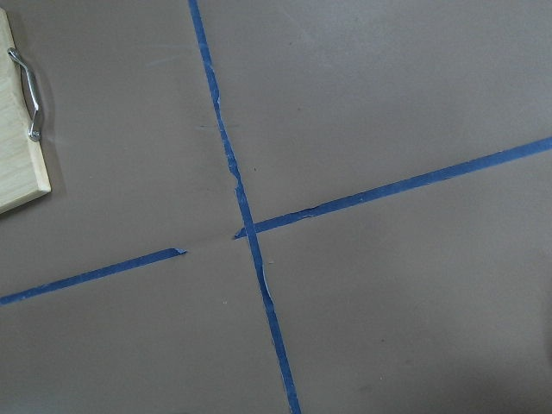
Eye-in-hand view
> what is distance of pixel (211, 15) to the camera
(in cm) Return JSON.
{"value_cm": 42.1}
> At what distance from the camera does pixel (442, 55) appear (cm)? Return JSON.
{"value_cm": 36.1}
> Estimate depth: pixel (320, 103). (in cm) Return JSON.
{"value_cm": 38.8}
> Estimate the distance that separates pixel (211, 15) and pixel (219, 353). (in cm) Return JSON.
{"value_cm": 35.2}
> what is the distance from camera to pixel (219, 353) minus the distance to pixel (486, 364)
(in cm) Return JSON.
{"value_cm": 6.2}
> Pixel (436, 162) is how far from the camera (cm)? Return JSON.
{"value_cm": 36.0}
